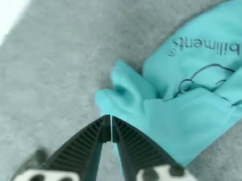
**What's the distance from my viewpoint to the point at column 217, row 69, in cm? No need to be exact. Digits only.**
24

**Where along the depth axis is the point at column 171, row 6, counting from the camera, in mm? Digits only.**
266

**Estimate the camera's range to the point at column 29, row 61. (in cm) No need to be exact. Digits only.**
32

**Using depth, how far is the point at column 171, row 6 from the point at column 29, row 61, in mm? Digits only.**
265

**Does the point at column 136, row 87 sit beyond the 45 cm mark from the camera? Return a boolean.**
False

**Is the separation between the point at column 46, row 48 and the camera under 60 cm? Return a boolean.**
True

